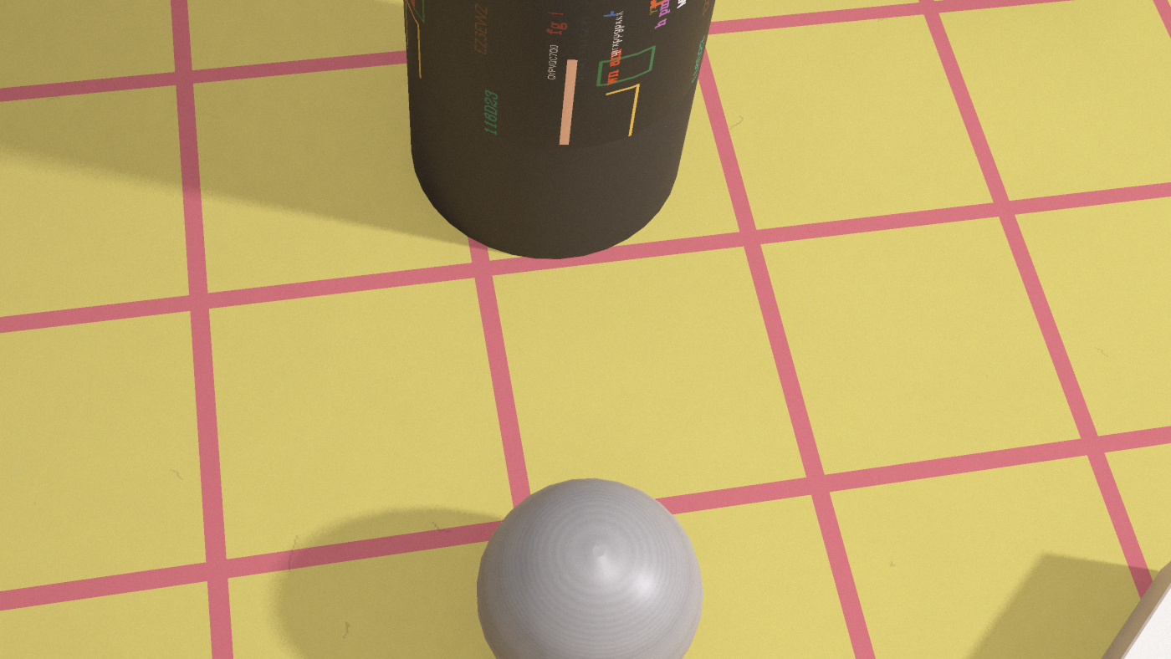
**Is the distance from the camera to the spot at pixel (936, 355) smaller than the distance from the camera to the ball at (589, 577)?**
No

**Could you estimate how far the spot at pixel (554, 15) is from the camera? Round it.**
10 in

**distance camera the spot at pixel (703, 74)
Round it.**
14 in

